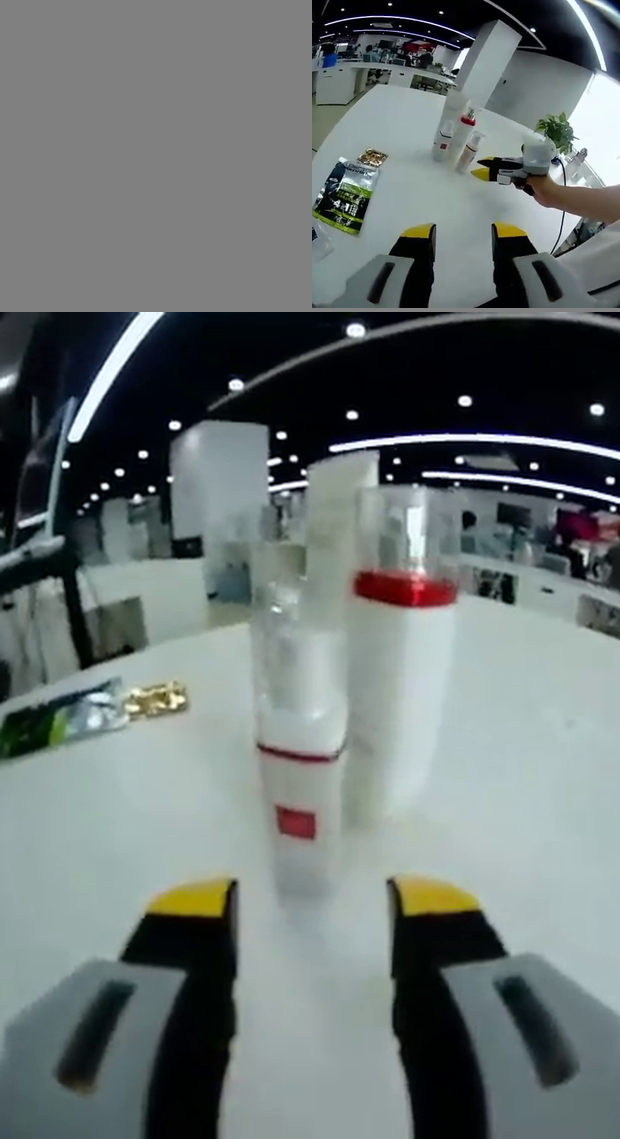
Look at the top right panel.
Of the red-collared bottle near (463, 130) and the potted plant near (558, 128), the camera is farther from the potted plant.
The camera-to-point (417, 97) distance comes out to 75.0 centimetres.
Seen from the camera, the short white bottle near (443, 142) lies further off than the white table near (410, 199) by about 9.6 centimetres.
